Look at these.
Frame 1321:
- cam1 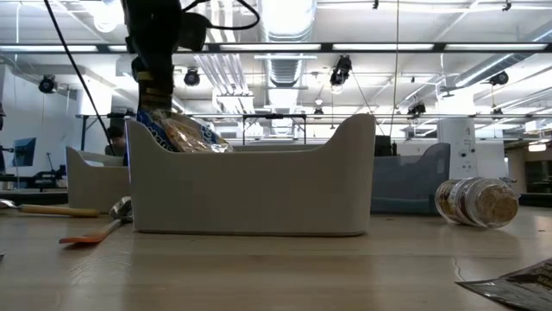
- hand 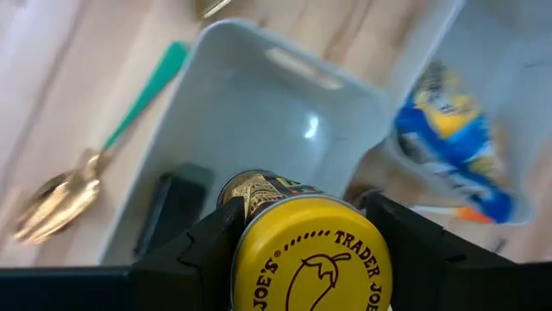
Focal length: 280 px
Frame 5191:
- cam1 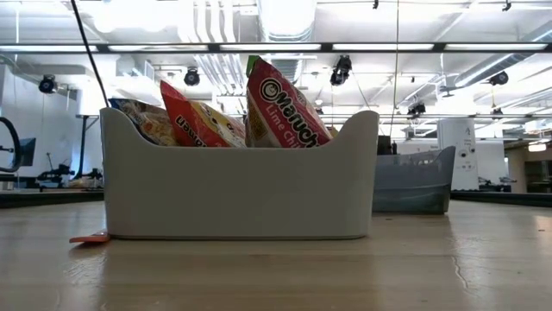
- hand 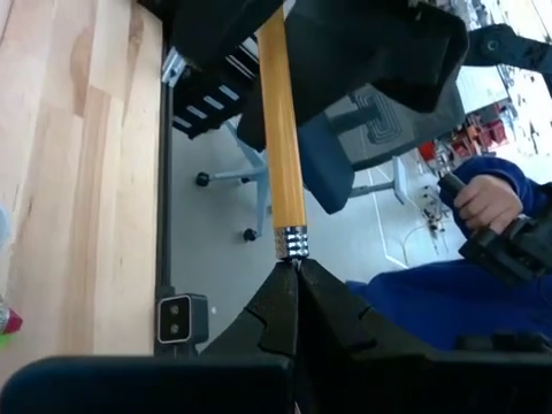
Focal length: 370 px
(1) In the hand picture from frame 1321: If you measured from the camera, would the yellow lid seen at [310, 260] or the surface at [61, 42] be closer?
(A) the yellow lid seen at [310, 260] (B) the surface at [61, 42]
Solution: (A)
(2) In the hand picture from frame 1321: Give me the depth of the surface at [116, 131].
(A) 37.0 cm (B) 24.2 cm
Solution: (B)
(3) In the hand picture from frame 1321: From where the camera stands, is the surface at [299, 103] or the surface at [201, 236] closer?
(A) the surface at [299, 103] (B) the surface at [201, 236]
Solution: (B)
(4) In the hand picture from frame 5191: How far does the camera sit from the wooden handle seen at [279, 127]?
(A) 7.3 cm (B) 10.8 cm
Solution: (B)
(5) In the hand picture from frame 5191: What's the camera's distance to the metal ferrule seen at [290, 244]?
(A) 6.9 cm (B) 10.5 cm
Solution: (B)
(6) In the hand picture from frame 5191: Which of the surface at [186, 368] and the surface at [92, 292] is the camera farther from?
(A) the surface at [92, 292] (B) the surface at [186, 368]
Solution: (A)
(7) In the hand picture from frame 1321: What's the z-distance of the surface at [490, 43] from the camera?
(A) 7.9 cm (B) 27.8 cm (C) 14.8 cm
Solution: (B)
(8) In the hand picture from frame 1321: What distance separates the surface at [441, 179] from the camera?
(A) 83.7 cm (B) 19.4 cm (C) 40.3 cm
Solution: (B)
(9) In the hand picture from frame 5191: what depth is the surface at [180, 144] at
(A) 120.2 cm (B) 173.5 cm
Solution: (B)
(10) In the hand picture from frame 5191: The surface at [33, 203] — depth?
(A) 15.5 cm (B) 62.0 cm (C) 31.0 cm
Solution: (C)
